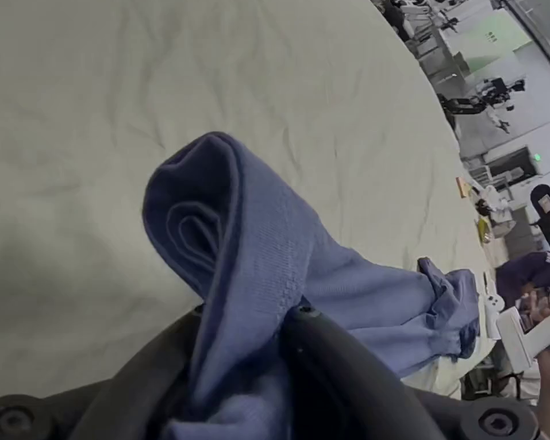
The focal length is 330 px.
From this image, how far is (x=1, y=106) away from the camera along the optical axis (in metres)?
0.115

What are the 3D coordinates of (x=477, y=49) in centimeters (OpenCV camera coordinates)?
(352.0, -268.0, 430.8)

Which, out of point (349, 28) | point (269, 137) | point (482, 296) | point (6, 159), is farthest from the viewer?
point (482, 296)

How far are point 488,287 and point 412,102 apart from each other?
2.174 ft

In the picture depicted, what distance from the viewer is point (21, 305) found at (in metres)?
0.113

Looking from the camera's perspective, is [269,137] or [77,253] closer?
[77,253]

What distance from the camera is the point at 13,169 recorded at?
0.388 feet

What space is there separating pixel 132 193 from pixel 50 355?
0.315 ft

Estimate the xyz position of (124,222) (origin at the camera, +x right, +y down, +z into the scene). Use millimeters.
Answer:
(-79, 4, 162)

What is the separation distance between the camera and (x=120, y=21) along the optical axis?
0.179m

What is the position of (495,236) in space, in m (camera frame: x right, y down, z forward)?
(1.928, 0.236, 2.483)

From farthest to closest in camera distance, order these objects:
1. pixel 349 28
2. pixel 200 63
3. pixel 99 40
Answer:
pixel 349 28, pixel 200 63, pixel 99 40

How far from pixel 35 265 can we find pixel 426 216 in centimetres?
60.4

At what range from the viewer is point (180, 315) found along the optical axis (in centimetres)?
17.5

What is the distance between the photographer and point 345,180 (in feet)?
1.206

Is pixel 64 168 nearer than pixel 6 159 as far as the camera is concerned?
No

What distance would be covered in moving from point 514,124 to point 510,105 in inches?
19.62

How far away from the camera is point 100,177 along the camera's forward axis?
15.5cm

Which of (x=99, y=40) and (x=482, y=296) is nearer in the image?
(x=99, y=40)

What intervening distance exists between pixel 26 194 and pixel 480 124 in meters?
5.598

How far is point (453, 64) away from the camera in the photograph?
14.201 feet

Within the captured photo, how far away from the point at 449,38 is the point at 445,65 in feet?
1.817

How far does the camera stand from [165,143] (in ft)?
0.631
